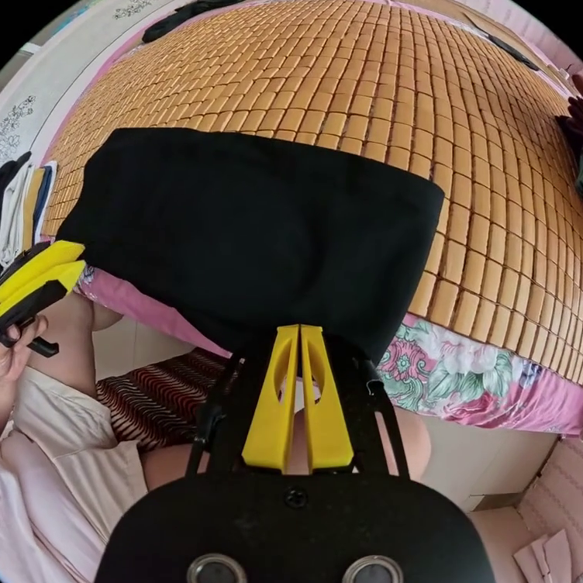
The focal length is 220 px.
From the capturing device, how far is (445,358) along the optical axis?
17.5 cm

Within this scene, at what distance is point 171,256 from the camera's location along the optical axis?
0.205 m

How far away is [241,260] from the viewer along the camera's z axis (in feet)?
0.619

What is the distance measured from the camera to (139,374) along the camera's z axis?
0.418 m

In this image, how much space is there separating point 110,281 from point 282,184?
0.271 metres

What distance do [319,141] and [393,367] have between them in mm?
248

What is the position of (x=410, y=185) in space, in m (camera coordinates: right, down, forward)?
(0.100, -0.094, 0.161)

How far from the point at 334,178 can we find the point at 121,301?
0.304m

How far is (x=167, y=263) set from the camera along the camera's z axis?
0.207 metres

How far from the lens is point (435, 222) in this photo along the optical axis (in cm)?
16.0

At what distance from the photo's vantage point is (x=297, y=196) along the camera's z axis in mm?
187

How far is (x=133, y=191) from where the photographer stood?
0.229 metres

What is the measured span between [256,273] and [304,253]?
44mm

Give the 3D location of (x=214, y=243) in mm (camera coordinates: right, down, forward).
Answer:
(-72, -46, 195)

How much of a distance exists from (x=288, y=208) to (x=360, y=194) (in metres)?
0.063

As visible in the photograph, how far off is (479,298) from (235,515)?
9.84 inches

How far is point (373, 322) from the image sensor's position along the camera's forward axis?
164mm

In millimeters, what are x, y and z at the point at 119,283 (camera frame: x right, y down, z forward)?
(-237, -20, 249)
